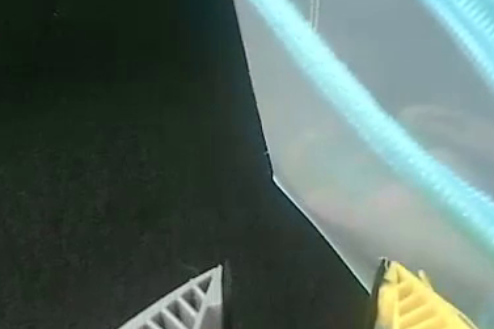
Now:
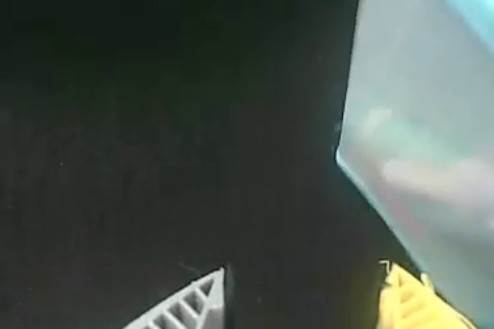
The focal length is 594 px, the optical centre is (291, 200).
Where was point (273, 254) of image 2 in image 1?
hidden
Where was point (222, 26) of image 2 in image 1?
[147, 78]
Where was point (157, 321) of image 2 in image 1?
on the gripper
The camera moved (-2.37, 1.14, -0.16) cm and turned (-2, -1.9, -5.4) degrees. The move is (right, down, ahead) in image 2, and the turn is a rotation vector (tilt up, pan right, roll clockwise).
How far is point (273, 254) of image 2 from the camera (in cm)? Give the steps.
Match in image 1: hidden, so can't triangulate
Estimated depth ≈ 30.7 cm
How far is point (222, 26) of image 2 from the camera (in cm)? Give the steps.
Match in image 1: (147, 78)
Lens distortion: small
Without the rotation = (147, 78) rotated by (2, 1.9, 5.4) degrees = (180, 45)
Parallax in x = 180 - 222 = -42 px
Pixels from centre = 180 - 291 = -111 px
Depth = (focal length * move right - pixels from centre * move ahead) / parallax = (594 * (-2.37) - (-111) * (-0.16)) / (-42) = (-1407.78 - 17.76) / (-42) = -1425.54 / (-42) = 33.9 cm
